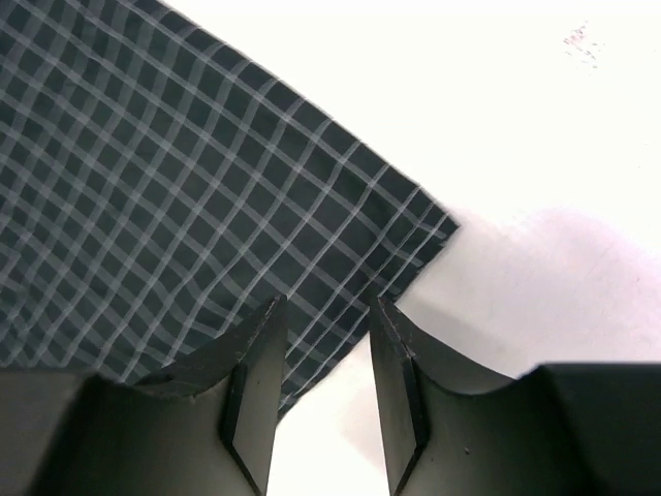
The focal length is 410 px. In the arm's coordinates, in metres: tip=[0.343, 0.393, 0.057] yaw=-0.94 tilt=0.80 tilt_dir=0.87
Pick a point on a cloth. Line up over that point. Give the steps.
Cloth: at (178, 191)
Spot straight below the gripper: (349, 283)
Gap right in the picture ~ -0.086 m
Gap up in the picture ~ 0.043 m
Picture right, in the arm's axes = (cos(yaw), sin(yaw)) = (cos(-0.94), sin(-0.94)) = (0.590, -0.808)
Picture up, in the arm's axes = (-sin(yaw), cos(yaw)) = (0.808, 0.590)
Move = gap right * picture right + gap up * picture up = -0.086 * (0.590, -0.808) + 0.043 * (0.808, 0.590) = (-0.016, 0.095) m
Goal = tip + move = (0.343, 0.393) + (-0.016, 0.095) = (0.327, 0.488) m
Length of the move = sqrt((-0.016)**2 + 0.095**2) = 0.096 m
Already lined up (within 0.02 m)? 0.096 >= 0.02, so no
